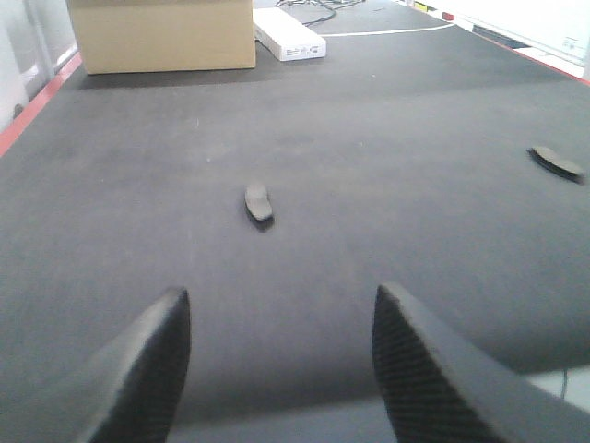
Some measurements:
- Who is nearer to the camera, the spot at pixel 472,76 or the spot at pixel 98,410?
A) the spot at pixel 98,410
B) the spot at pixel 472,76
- A) the spot at pixel 98,410
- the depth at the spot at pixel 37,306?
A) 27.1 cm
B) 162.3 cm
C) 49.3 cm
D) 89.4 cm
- C) 49.3 cm
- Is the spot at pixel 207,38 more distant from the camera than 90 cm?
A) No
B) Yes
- B) Yes
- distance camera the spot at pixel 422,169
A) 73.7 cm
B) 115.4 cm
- A) 73.7 cm
